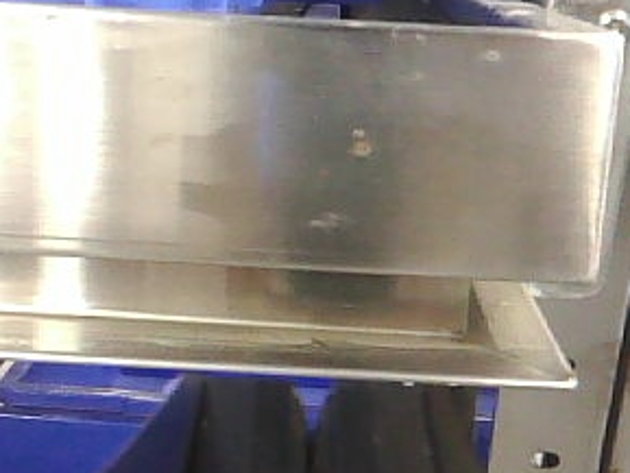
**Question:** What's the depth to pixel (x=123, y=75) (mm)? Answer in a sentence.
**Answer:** In this image, the depth of pixel (x=123, y=75) is roughly 282 mm.

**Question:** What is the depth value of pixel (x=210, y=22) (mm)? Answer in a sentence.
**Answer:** Looking through the camera, pixel (x=210, y=22) is about 277 mm away.

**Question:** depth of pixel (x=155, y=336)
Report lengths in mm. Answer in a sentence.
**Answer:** The distance from the camera to pixel (x=155, y=336) is 311 mm.

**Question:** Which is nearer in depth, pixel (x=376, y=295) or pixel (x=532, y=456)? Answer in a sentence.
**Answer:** For pixel (x=376, y=295) versus pixel (x=532, y=456), closer to the camera is pixel (x=376, y=295).

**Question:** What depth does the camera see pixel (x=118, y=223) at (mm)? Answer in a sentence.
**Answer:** Along the camera's viewing axis, pixel (x=118, y=223) is 295 mm out.

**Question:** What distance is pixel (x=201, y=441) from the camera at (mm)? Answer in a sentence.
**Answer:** The distance from the camera to pixel (x=201, y=441) is 99 mm.

